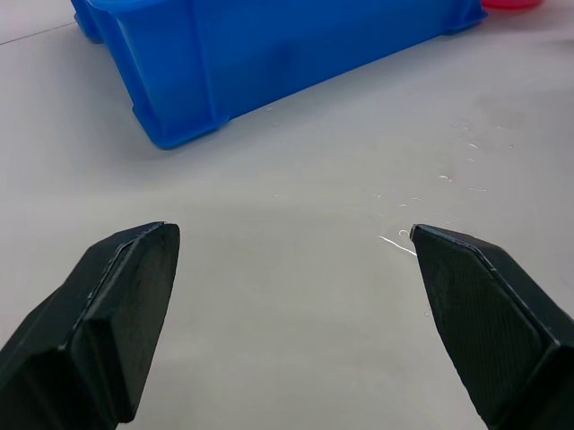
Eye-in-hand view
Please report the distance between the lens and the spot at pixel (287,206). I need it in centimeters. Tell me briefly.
Maybe 17.9 centimetres.
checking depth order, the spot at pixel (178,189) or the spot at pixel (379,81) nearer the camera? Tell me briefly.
It's the spot at pixel (178,189).
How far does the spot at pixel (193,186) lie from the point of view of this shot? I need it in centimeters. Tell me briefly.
About 19.1 centimetres from the camera.
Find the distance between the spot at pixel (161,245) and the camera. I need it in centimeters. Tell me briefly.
8.5 centimetres, roughly.
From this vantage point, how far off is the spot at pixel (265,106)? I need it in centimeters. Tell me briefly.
It's 23.2 centimetres away.
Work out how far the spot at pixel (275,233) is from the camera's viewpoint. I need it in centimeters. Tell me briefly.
That's 16.7 centimetres.
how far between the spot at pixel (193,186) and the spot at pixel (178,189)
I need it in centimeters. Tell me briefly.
About 0.8 centimetres, straight-line.
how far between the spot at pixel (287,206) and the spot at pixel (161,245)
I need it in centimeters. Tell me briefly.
Straight line: 9.9 centimetres.
